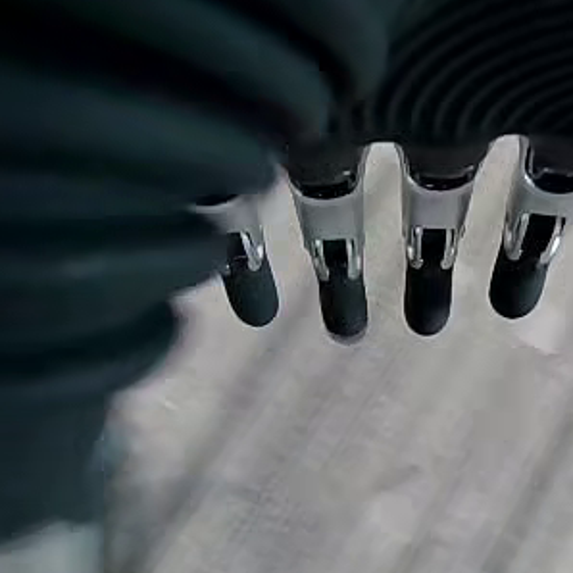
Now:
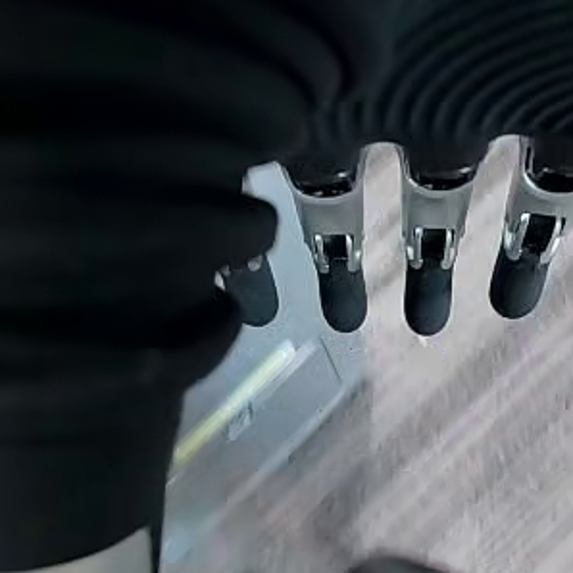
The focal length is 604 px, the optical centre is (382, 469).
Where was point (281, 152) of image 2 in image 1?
on the gripper
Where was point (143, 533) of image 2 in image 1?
on the gripper
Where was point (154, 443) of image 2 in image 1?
on the gripper
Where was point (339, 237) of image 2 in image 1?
on the gripper
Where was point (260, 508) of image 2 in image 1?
out of view
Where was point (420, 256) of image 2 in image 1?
on the gripper
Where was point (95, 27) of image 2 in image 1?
on the gripper
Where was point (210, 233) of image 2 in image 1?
on the gripper
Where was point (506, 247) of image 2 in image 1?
on the gripper
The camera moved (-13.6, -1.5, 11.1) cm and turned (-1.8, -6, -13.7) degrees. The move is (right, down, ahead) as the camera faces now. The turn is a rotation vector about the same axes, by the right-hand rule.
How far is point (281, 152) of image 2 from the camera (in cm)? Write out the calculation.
In image 1: it moves with the camera, so can't triangulate
Depth ≈ 6.2 cm
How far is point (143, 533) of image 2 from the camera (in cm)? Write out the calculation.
In image 1: it moves with the camera, so can't triangulate
Depth ≈ 7.2 cm
